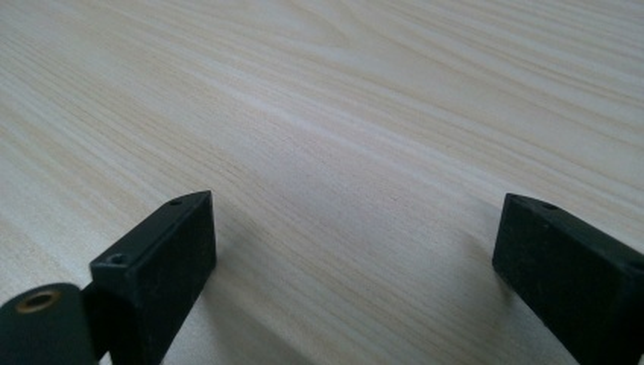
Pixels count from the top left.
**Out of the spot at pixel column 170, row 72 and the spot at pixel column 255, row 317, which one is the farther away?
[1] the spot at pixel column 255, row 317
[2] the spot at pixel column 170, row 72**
2

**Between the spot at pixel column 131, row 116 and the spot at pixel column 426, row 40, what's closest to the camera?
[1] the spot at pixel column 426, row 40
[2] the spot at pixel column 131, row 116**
2

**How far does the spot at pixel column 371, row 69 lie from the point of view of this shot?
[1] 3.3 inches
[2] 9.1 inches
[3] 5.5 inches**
3

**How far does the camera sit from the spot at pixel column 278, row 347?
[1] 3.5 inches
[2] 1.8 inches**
1

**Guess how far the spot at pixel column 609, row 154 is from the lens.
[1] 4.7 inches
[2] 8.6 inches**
1

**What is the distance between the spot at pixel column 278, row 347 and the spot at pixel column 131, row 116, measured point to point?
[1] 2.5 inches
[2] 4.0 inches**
2

